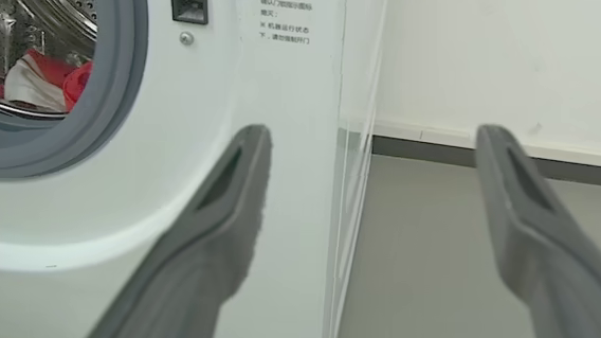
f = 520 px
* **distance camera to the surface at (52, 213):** 46.3 centimeters
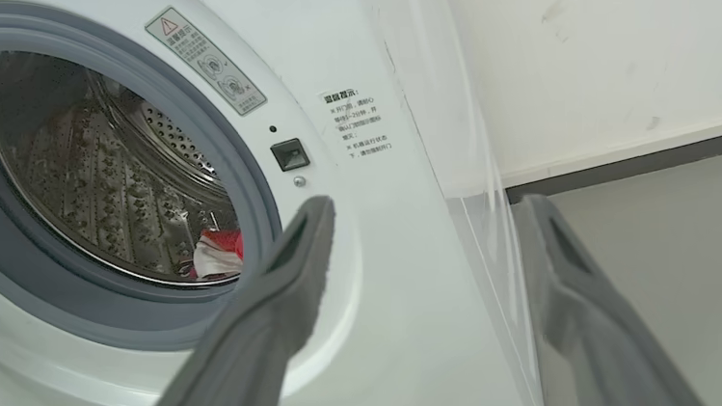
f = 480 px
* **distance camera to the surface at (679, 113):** 81.6 centimeters
